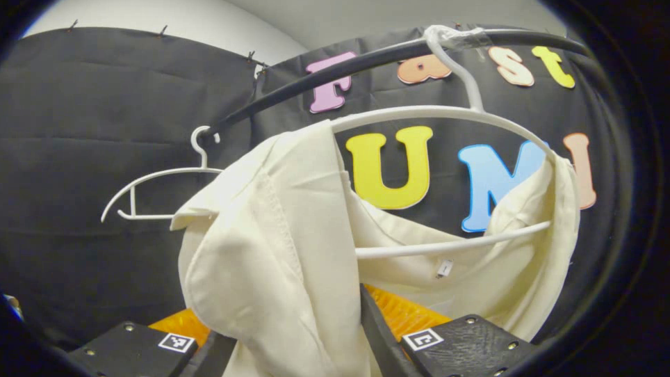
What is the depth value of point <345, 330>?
About 104 millimetres from the camera.
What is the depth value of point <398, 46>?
About 164 millimetres from the camera.
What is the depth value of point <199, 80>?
About 831 millimetres from the camera.
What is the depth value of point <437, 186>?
About 691 millimetres from the camera.
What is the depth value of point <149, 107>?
About 631 millimetres from the camera.
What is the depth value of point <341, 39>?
About 2060 millimetres from the camera.
